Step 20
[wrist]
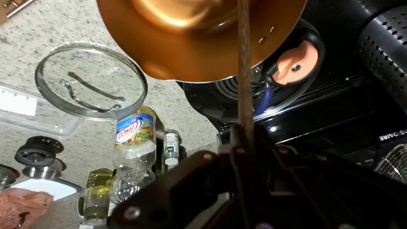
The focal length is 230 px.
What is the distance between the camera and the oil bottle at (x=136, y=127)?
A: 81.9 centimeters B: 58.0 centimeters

B

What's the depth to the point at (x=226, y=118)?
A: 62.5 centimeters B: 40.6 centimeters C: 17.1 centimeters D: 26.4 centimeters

A

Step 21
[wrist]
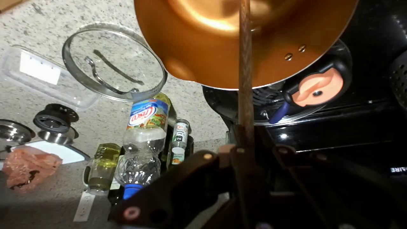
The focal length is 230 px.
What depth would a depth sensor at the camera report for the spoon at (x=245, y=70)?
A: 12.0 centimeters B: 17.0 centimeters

B

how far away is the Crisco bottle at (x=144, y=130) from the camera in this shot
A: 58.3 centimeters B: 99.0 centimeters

A

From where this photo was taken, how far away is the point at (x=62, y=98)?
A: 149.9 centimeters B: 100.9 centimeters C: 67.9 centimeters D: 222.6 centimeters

C

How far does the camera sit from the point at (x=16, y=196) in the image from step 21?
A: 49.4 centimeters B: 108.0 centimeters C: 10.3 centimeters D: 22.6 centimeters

B

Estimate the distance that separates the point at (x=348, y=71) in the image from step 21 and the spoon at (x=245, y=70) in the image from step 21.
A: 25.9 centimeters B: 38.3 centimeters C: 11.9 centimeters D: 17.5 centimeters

D

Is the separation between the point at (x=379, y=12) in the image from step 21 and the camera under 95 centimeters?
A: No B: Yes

B

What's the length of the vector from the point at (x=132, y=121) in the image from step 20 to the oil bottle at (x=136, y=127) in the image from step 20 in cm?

2.3 centimeters

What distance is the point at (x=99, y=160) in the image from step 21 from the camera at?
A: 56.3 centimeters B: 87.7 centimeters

B

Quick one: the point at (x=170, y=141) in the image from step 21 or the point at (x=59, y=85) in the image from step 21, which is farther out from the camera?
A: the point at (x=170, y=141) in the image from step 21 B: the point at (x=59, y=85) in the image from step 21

A

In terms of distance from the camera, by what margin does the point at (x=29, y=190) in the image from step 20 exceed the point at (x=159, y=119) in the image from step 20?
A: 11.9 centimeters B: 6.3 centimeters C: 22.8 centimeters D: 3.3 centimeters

C

